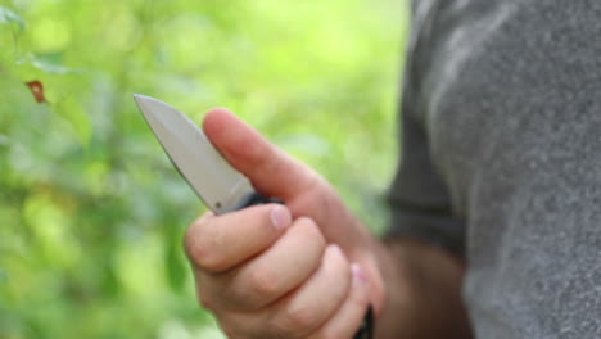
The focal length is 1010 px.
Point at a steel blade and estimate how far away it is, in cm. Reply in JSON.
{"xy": [195, 157], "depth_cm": 46.7}
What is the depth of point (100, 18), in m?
0.62
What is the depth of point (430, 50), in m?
0.60
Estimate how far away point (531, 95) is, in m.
0.50
